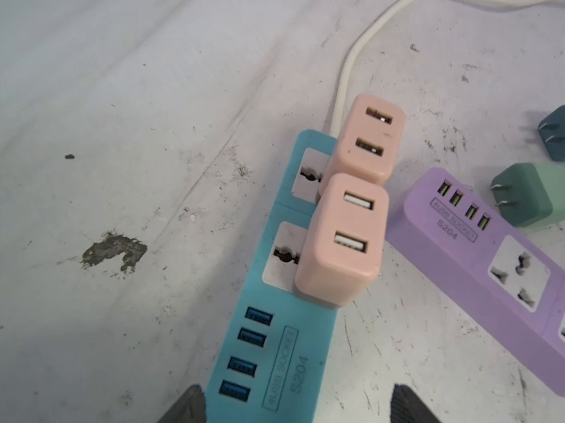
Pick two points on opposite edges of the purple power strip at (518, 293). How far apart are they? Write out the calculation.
True size: about 5.7 cm
Opposite edges: (487, 330), (549, 258)
Size in pixels = sqrt((549 - 487)^2 + (330 - 258)^2) = 95 px
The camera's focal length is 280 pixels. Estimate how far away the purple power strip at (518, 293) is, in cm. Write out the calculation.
Distance = focal length * true size / size in pixels = 280 * 5.7 / 95 = 16.8 cm
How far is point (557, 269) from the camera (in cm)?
17.4
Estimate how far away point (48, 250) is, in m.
0.154
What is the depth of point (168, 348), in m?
0.149
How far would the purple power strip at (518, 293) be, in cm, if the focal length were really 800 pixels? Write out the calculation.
Distance = focal length * true size / size in pixels = 800 * 5.7 / 95 = 48.0 cm
